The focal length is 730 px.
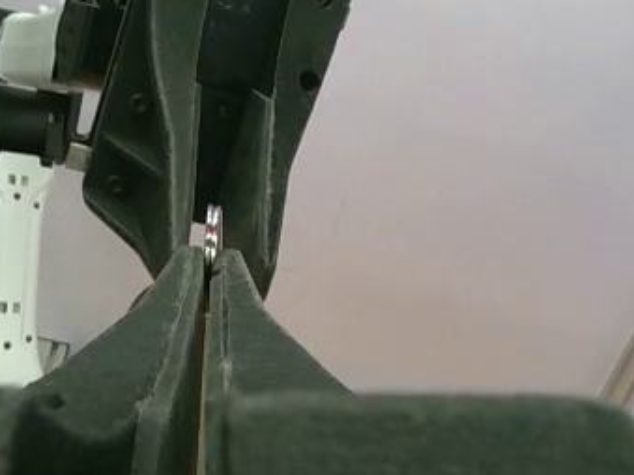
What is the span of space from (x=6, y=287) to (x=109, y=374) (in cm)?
52.0

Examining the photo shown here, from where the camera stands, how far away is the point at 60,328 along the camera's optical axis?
0.896 metres

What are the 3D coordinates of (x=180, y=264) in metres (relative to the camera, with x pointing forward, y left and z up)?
(0.132, 0.025, -0.005)

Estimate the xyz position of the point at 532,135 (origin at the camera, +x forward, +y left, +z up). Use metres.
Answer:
(0.891, -0.255, 0.123)

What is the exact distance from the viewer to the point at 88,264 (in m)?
0.866

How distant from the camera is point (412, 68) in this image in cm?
83.1

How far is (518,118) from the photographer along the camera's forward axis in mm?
879

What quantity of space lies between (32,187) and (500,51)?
54.4 cm

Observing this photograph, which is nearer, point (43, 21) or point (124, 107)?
point (124, 107)

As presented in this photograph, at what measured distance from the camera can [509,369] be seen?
40.31 inches

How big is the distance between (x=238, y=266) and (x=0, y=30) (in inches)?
20.03

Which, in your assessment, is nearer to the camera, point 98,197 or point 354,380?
point 98,197

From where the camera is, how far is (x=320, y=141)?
84.8 cm

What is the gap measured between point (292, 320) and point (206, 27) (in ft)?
2.348

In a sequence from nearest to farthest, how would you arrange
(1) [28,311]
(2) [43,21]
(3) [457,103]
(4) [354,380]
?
1. (2) [43,21]
2. (1) [28,311]
3. (3) [457,103]
4. (4) [354,380]

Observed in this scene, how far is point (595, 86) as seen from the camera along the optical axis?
2.887 ft

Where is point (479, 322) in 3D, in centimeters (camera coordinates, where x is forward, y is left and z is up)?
(98.6, -20.9, -10.9)

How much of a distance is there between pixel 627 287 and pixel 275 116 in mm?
882

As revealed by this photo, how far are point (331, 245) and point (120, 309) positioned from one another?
274mm

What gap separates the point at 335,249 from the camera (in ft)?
2.982

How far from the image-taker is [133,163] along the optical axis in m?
0.238

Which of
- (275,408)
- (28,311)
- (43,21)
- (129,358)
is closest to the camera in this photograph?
(275,408)
